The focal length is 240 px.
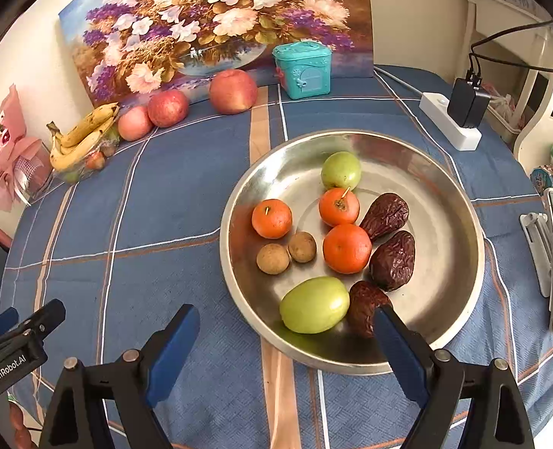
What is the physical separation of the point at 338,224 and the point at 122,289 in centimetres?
23.9

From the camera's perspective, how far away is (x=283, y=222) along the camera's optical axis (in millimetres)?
197

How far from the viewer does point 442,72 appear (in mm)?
372

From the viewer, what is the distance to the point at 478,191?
201mm

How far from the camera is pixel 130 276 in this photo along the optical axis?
221mm

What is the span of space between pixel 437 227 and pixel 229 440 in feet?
0.88

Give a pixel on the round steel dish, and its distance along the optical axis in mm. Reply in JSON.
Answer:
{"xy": [457, 218], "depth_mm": 172}

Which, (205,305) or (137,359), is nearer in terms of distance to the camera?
(137,359)

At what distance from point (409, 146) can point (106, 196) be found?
16.72 inches

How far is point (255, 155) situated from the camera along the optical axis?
0.880ft

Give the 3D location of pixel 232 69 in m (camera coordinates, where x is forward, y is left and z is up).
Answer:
(0.307, 0.070, 0.245)

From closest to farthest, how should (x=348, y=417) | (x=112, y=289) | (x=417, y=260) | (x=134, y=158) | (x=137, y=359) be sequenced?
(x=137, y=359)
(x=348, y=417)
(x=417, y=260)
(x=112, y=289)
(x=134, y=158)

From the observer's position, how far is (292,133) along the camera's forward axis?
10.90 inches

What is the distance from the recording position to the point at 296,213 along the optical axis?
226 mm

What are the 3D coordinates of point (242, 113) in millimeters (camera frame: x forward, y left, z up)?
(334, 54, 175)

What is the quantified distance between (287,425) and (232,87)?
0.40m

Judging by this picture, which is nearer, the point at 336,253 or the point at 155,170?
the point at 336,253

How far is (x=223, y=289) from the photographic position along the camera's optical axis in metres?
0.20
